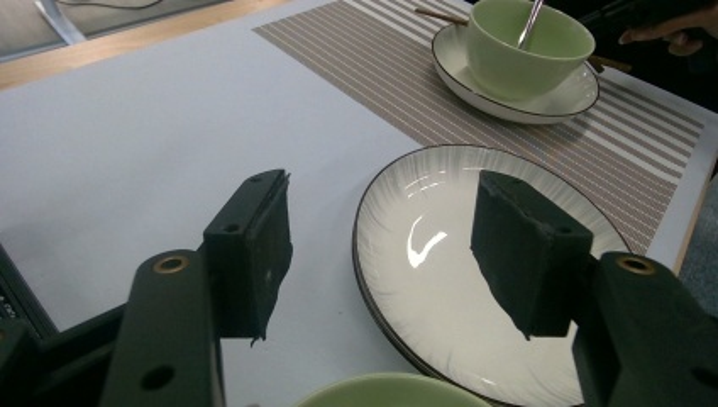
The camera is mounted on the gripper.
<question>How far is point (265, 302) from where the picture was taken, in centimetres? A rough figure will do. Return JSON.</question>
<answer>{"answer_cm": 8}</answer>
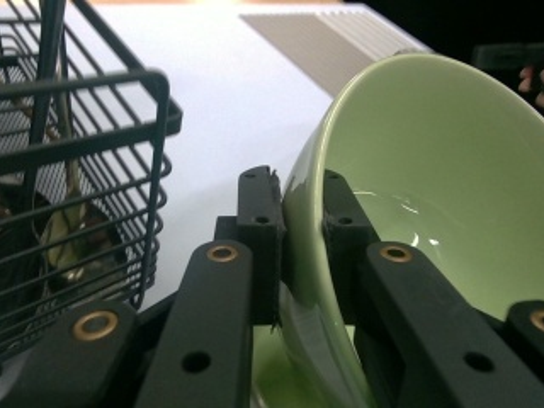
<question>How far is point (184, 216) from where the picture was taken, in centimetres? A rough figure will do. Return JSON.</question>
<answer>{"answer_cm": 25}</answer>
